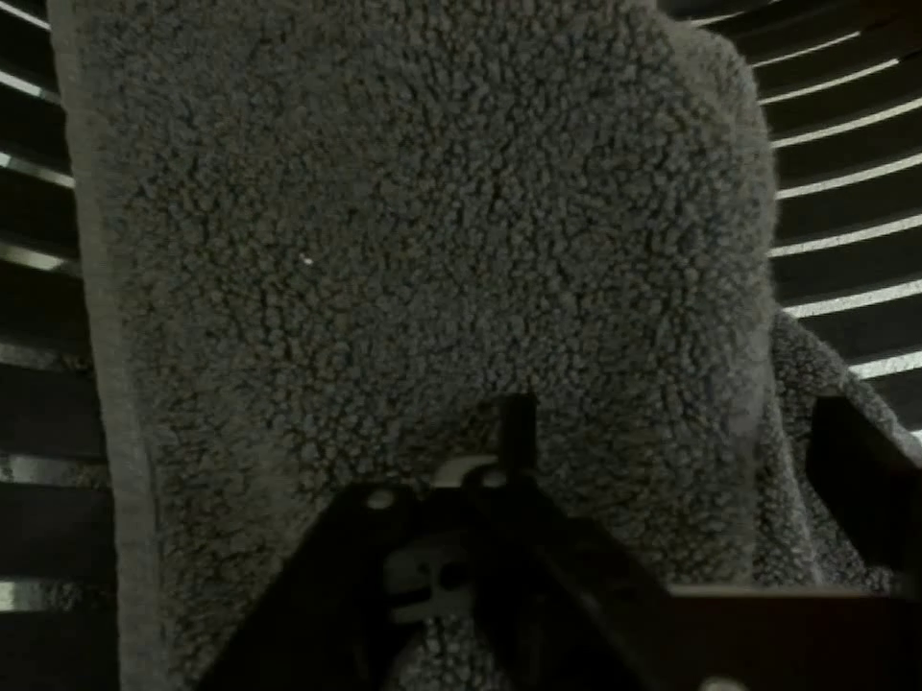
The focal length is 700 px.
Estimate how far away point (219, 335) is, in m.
0.161
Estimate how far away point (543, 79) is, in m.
0.160
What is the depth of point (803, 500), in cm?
17.6
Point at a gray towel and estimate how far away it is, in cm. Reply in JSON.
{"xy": [418, 241], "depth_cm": 16.3}
